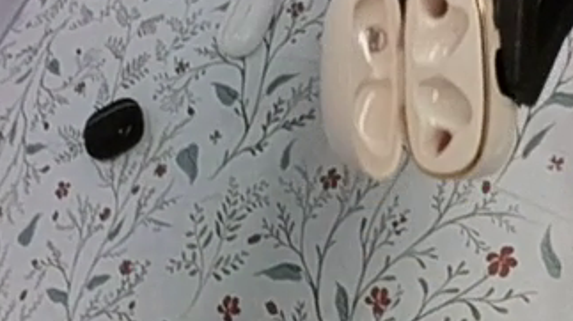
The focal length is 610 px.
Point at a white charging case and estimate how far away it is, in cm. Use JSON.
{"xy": [408, 78], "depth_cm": 14.8}
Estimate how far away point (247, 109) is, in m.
0.439
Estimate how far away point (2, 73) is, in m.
0.578
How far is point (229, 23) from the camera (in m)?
0.478
